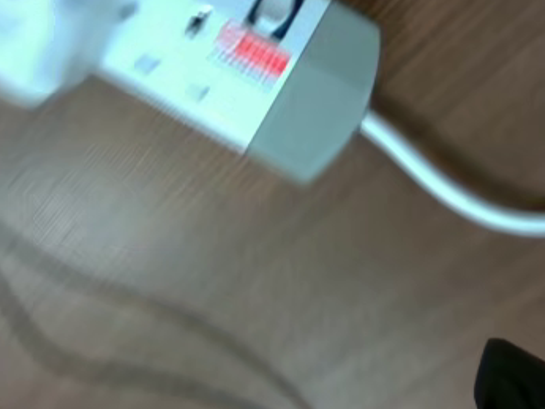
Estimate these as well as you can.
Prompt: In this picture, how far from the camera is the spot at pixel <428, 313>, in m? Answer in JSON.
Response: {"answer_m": 0.261}

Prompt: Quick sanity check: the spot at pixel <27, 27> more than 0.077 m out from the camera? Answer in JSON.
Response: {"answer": true}

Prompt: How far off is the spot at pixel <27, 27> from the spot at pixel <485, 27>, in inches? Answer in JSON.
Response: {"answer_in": 6.7}

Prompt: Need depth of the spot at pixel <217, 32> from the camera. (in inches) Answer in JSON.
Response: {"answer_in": 7.5}

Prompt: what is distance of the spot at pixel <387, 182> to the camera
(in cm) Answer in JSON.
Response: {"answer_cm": 23.5}

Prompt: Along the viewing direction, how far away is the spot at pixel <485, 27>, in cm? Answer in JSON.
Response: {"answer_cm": 20.3}

